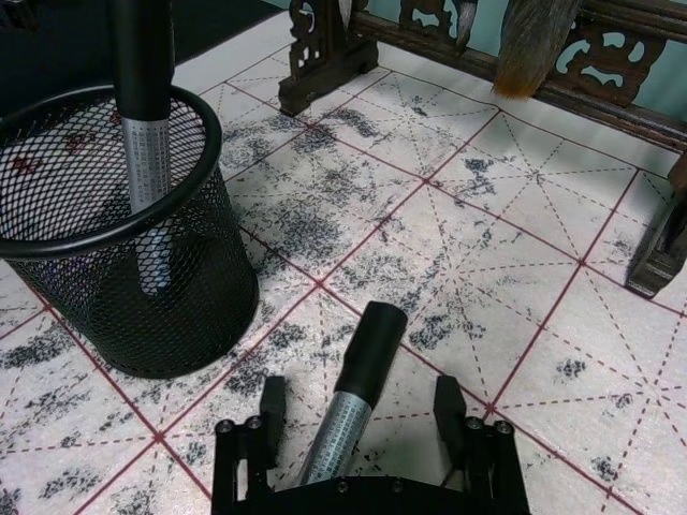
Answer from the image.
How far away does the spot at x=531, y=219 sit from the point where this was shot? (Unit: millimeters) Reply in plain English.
The estimated depth of the spot at x=531, y=219 from the camera is 245mm.
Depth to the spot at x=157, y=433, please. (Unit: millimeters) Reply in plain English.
The z-distance from the camera to the spot at x=157, y=433 is 176mm.
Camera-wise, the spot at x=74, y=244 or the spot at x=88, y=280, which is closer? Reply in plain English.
Of the two, the spot at x=74, y=244 and the spot at x=88, y=280, the one nearest the camera is the spot at x=74, y=244.
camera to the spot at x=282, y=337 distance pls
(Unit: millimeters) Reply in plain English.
From where the picture was taken, the spot at x=282, y=337 is about 203mm away.
